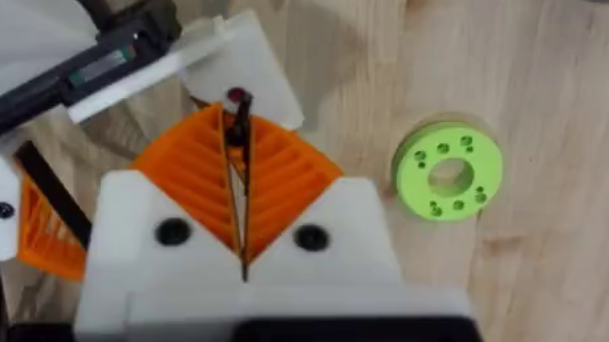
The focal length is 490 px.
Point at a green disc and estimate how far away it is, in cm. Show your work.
Pixel: (445, 145)
Endpoints: (394, 171), (502, 171)
Apparent size = 502 - 394 = 108 px
Physical size ≈ 8.8 cm
Distance from the camera = focal length * physical size / apparent size = 490 * 8.8 / 108 = 39.9 cm
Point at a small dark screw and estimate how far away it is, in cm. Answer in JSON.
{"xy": [173, 232], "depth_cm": 13.9}
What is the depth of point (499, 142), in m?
0.416
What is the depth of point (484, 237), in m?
0.448
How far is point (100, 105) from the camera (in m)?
0.201
